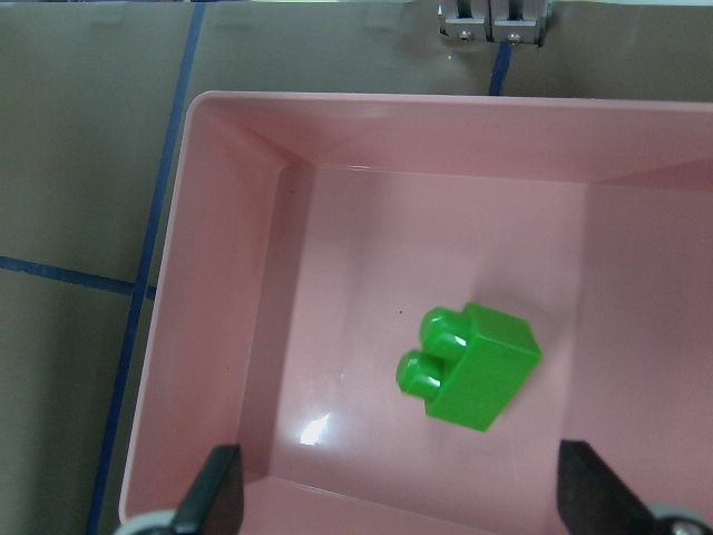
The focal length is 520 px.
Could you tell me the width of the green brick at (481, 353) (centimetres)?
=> 6.1
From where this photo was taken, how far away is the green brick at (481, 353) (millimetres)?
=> 279
